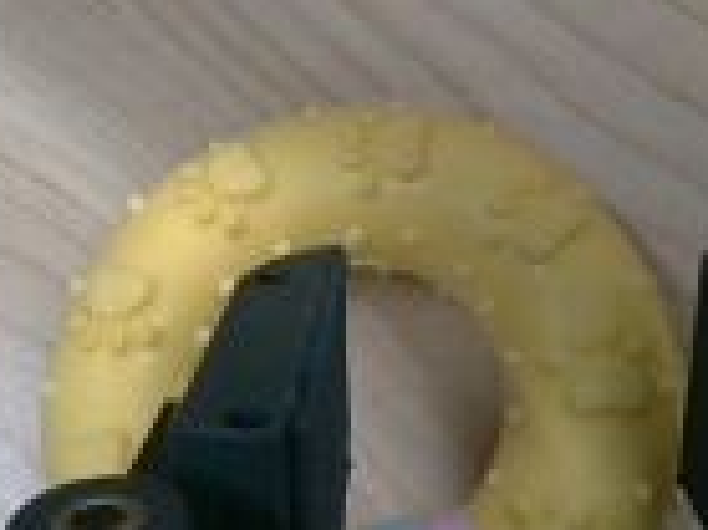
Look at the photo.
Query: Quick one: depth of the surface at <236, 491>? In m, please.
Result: 0.073 meters.
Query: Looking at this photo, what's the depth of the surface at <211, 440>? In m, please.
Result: Roughly 0.073 meters from the viewpoint.
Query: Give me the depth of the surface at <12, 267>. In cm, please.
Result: Looks like 14.5 centimeters.
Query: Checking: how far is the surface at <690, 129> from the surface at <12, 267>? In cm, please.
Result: 8.8 centimeters
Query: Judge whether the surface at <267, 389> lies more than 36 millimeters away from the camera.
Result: Yes.
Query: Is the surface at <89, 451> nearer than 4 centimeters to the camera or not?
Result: No.
